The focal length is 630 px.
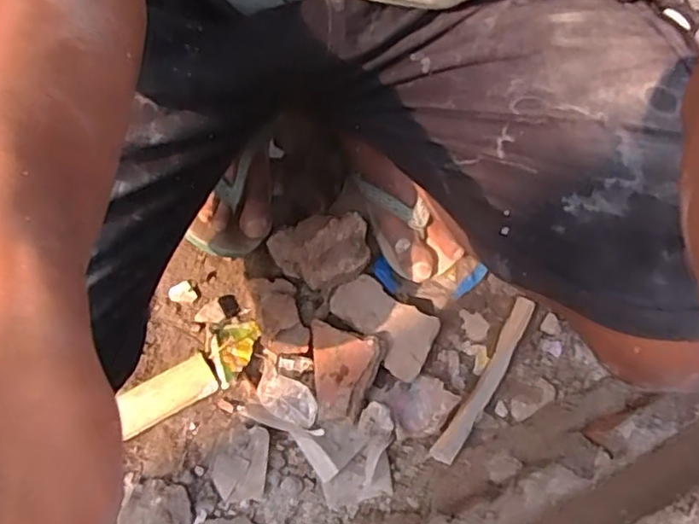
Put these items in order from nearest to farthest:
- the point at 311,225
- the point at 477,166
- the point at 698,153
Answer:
1. the point at 698,153
2. the point at 477,166
3. the point at 311,225

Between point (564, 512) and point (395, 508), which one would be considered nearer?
point (564, 512)

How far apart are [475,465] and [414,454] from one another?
0.059m

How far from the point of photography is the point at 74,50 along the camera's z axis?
0.235m

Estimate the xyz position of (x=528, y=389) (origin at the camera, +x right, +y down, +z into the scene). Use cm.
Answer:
(17.7, 12.9, 65.9)

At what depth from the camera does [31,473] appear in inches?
4.80

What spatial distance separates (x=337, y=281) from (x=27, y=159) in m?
0.488

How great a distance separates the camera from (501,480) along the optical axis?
58.7 cm

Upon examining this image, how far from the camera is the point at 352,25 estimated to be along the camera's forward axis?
0.404 m

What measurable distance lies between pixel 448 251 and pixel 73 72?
0.504 meters

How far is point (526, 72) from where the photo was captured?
0.388 meters

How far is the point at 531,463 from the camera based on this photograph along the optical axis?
591mm

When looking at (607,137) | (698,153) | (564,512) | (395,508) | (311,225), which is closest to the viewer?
(698,153)

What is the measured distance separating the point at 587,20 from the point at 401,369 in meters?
0.371

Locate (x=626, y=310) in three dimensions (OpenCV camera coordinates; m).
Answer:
(0.135, 0.024, 0.328)

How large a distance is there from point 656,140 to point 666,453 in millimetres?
275

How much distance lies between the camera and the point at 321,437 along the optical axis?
0.635 m

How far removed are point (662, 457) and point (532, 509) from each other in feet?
0.339

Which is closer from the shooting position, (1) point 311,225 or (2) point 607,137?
(2) point 607,137

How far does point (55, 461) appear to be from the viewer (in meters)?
0.126

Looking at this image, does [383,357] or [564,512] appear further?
[383,357]

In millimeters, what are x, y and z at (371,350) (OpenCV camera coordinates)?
(20, 87, 628)

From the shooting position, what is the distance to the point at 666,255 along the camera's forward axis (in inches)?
12.71
